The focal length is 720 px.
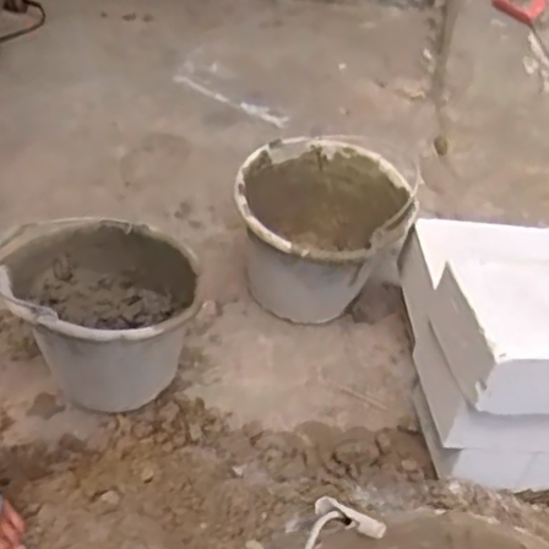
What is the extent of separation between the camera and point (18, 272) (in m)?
1.006

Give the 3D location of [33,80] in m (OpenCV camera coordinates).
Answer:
(-0.520, -0.410, 1.581)

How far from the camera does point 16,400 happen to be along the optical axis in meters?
1.030

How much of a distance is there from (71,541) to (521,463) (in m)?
0.595

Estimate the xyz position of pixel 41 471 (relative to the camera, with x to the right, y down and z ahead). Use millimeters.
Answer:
(-323, 271, 944)

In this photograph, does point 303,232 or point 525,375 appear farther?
point 303,232

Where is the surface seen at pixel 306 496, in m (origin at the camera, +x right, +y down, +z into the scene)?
(0.042, 0.287, 0.900)

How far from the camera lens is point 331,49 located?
1.773 metres

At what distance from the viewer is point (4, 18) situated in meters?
1.683

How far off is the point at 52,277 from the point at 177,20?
3.234 feet

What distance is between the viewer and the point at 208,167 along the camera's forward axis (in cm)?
144.4

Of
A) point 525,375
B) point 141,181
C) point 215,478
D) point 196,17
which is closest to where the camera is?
point 525,375

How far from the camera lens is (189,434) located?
999 mm

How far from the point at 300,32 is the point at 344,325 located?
0.862 m

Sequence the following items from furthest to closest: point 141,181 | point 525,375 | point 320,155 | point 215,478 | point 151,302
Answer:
point 141,181 → point 320,155 → point 151,302 → point 215,478 → point 525,375

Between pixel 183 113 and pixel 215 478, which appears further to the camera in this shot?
pixel 183 113

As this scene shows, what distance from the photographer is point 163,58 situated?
1694 millimetres

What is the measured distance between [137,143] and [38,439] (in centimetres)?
70.5

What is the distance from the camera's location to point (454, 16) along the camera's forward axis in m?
1.763

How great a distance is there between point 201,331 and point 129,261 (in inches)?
6.36

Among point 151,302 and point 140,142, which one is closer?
point 151,302

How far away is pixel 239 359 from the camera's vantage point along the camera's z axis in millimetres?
1130

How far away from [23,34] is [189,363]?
3.198 ft
